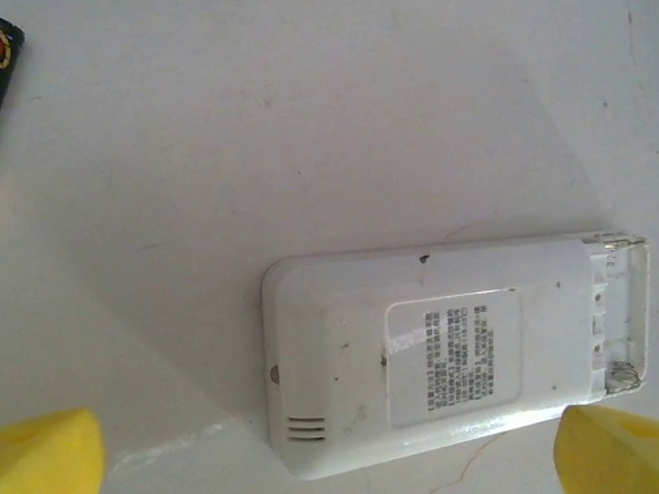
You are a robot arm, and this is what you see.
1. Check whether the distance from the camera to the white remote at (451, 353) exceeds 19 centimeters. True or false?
False
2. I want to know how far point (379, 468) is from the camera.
14.5 centimeters
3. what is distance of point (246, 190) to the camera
12.5 centimeters
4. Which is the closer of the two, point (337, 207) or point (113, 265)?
Point (113, 265)
